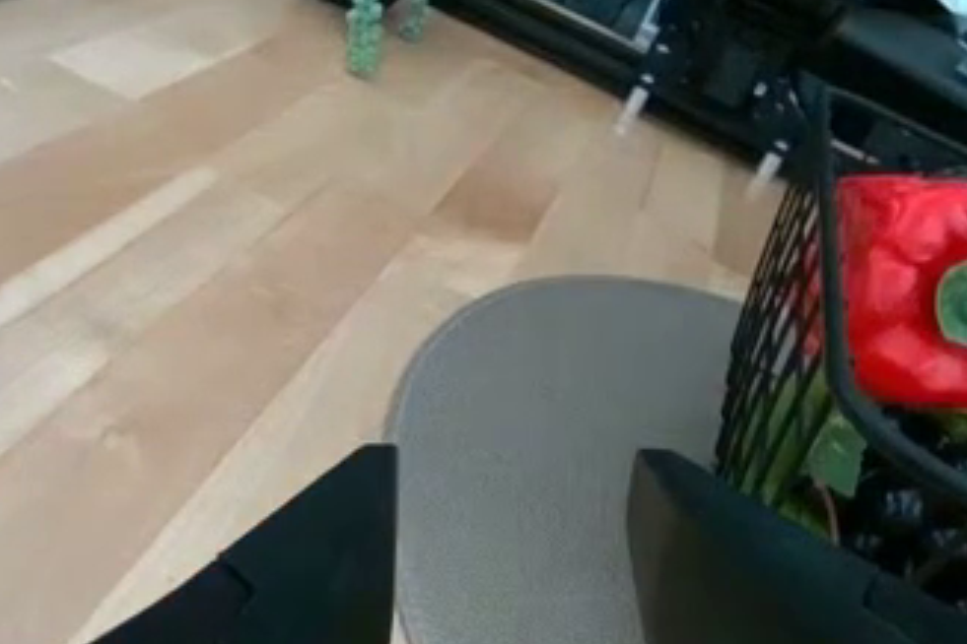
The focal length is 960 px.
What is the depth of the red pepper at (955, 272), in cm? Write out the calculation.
Actual size ≈ 6.7 cm
Endpoints: (955, 181), (955, 406)
Size in pixels = 406 − 181 = 225 px
Distance = focal length × actual size / size in pixels = 960 × 6.7 / 225 = 28.6 cm
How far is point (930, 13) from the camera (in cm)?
121.1
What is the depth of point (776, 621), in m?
0.069
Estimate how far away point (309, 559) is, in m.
0.076
